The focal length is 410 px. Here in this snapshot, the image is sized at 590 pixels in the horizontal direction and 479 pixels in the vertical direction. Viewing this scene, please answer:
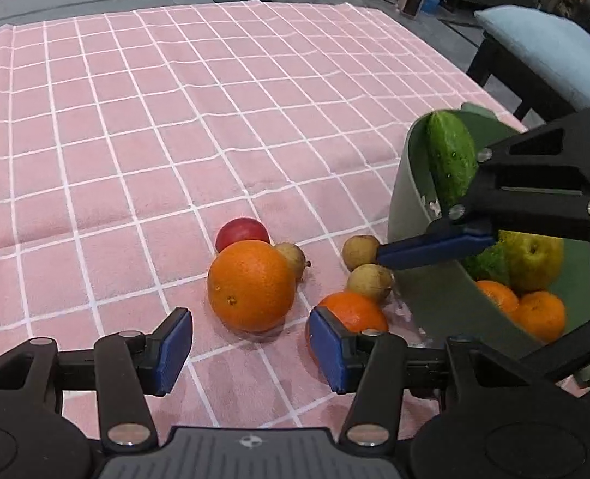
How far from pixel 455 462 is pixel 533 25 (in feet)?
2.64

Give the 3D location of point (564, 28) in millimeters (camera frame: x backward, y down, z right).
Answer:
(-647, -435, 598)

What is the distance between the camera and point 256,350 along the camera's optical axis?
220 millimetres

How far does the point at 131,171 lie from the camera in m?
0.27

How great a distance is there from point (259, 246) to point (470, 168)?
5.73 inches

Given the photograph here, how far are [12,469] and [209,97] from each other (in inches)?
13.69

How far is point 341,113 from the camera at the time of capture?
38.1 centimetres

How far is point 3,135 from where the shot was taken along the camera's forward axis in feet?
0.85

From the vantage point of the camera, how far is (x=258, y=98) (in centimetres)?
36.3

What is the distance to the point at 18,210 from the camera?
22.5 centimetres

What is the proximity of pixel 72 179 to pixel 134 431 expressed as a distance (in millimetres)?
242

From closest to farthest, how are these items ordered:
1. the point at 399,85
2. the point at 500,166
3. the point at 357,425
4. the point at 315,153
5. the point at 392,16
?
the point at 357,425, the point at 500,166, the point at 315,153, the point at 399,85, the point at 392,16

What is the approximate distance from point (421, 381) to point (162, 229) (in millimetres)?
193

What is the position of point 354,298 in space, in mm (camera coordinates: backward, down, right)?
(-208, 31, 31)

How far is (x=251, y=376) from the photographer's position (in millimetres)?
210

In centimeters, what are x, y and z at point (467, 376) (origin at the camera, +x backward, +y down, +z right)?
(-8.2, 3.1, 3.9)

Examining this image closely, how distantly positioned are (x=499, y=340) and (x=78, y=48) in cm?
45.0

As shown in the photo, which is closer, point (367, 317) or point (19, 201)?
point (367, 317)

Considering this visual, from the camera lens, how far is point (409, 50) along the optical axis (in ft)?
1.78

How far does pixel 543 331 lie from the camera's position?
0.23 metres

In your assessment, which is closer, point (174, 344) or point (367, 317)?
point (174, 344)

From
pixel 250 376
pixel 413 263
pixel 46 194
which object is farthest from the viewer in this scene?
pixel 46 194

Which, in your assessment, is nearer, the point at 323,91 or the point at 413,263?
the point at 413,263
